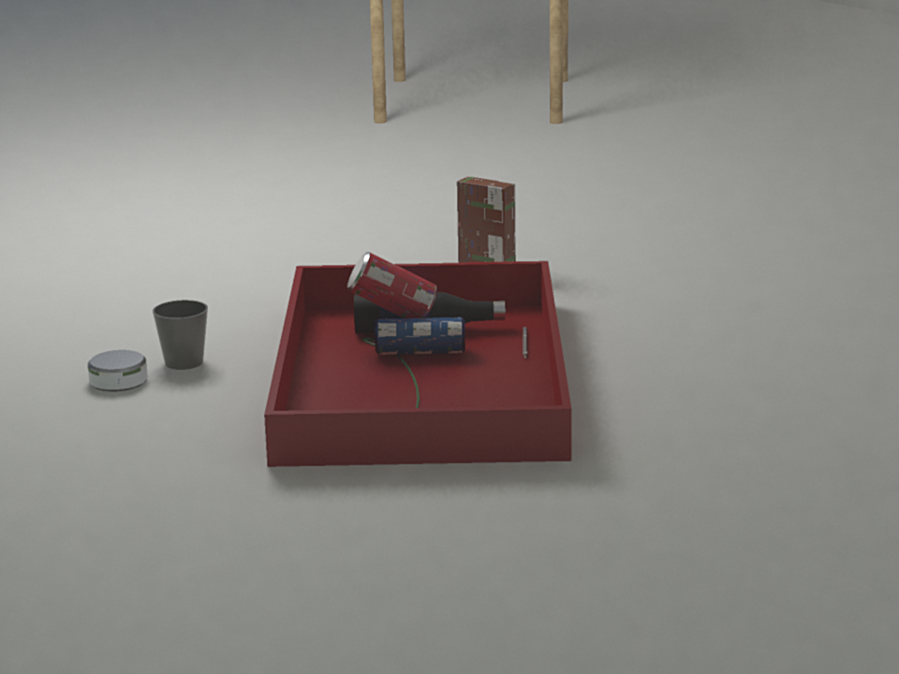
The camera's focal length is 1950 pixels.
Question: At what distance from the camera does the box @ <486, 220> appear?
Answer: 3.21 m from the camera.

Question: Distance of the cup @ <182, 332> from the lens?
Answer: That's 2.87 m.

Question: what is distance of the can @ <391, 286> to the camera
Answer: Maybe 2.90 m.

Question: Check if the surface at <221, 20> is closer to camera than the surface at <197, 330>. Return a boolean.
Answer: false

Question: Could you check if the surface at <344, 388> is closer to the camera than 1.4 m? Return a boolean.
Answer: false

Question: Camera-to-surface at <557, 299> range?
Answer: The surface at <557, 299> sits about 3.15 m away.

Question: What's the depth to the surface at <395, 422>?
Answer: I'd say 2.55 m.

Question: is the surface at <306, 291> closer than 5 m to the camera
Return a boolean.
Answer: true

